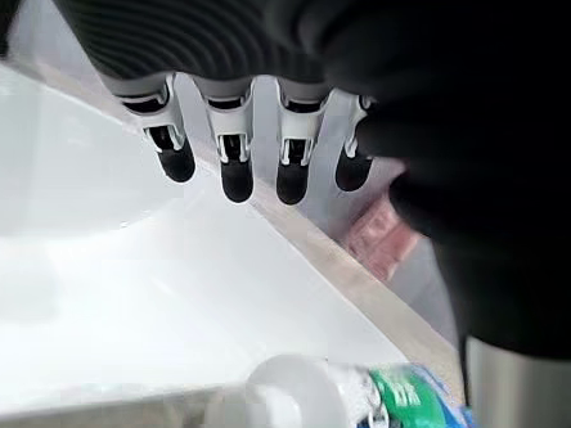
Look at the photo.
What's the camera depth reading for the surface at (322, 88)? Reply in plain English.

It's about 11.9 cm away.

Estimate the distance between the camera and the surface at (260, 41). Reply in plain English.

It's roughly 7.5 cm from the lens.

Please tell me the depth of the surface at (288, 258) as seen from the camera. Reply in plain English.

38.6 cm from the camera.

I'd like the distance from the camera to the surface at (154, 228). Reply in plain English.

43.0 cm.

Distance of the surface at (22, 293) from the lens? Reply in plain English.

Around 29.5 cm.

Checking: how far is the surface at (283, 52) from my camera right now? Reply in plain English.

Somewhere near 7.8 cm.

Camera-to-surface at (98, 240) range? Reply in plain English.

About 39.0 cm.

